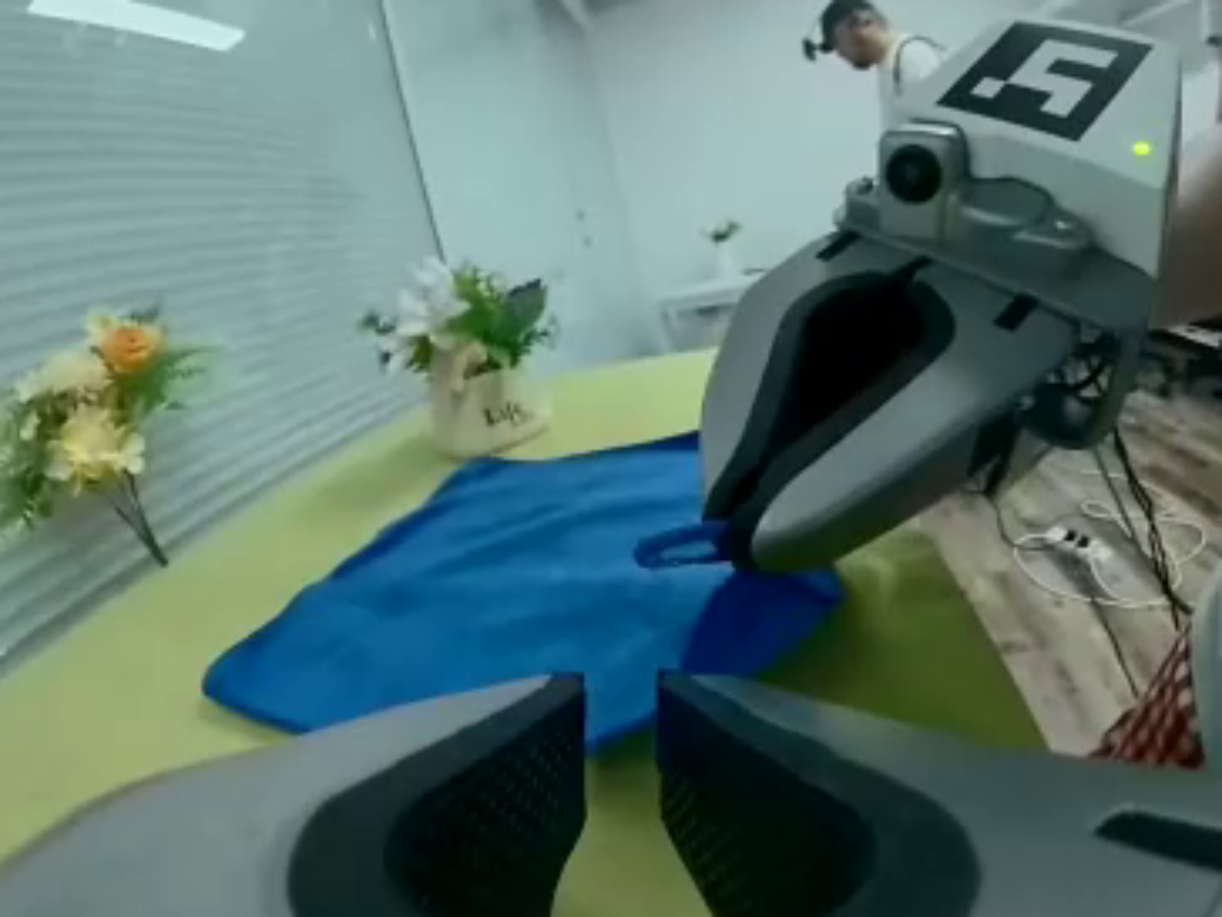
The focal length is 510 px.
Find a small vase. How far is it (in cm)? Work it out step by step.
Pixel: (481, 414)
Edges: (431, 411), (548, 411)
Span in the image = 548 - 431 = 117 px
Physical span ≈ 11.8 cm
Distance from the camera = focal length · physical span / span in the image = 510 · 11.8 / 117 = 51.4 cm
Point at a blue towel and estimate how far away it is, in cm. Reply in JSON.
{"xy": [511, 576], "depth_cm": 25.8}
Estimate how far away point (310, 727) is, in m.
0.17
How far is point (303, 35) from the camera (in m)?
0.61
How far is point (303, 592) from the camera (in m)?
0.27
